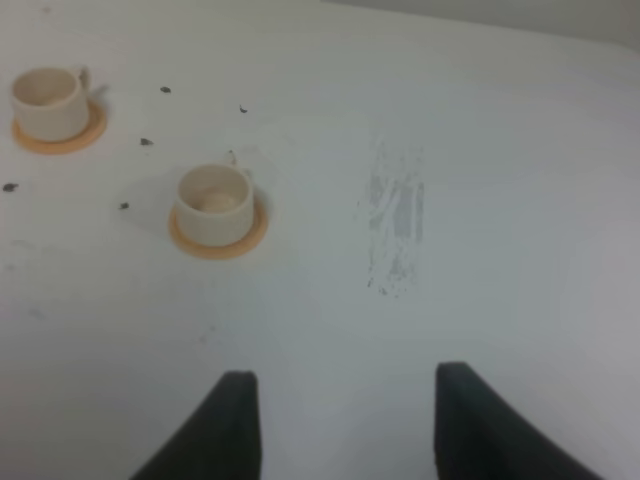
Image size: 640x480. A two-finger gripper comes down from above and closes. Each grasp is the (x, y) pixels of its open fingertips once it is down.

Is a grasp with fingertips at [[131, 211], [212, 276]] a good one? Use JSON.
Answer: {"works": false, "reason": "slips"}

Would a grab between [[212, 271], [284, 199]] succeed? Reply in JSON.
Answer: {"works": false, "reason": "slips"}

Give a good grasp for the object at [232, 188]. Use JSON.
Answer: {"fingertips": [[162, 219], [266, 212]]}

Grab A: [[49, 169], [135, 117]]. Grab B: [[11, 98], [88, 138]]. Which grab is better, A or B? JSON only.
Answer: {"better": "B", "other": "misses"}

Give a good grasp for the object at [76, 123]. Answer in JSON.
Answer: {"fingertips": [[3, 125], [102, 105]]}

